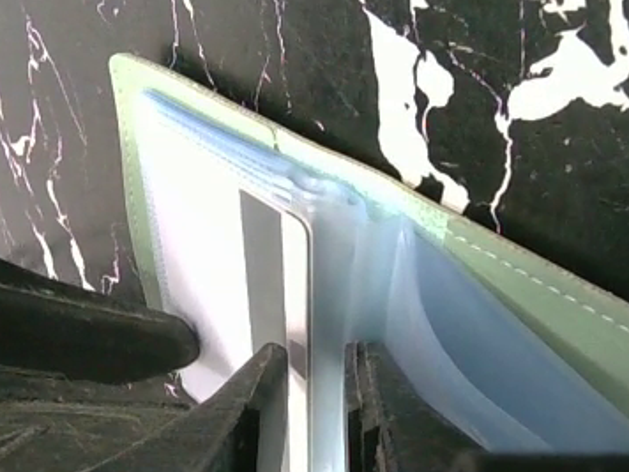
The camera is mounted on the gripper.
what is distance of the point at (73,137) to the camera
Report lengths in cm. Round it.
23 cm
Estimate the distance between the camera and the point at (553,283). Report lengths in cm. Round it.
11 cm
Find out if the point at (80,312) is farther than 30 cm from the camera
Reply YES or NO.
NO
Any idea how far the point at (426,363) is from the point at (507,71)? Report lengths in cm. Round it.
6 cm
